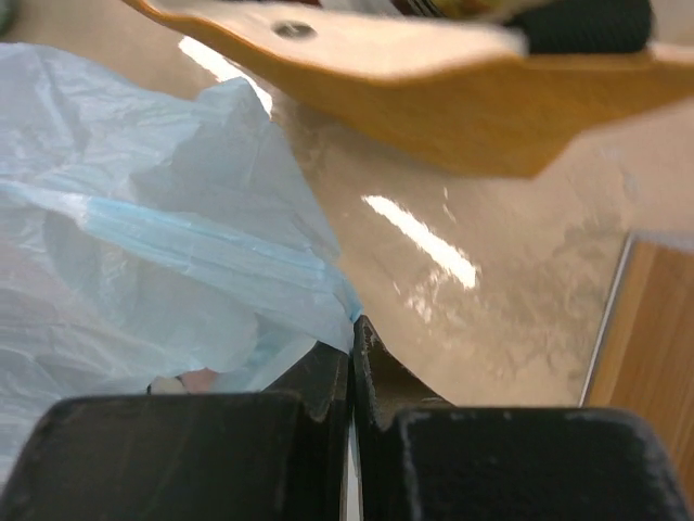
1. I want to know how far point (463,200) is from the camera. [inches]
Point (463,200) sits about 15.6 inches away.
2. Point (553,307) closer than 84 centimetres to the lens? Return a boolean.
True
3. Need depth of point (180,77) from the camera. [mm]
About 374 millimetres from the camera.
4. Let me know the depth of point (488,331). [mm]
Looks like 408 millimetres.
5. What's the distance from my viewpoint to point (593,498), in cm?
That's 2.9 centimetres.
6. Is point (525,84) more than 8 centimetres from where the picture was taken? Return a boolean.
True
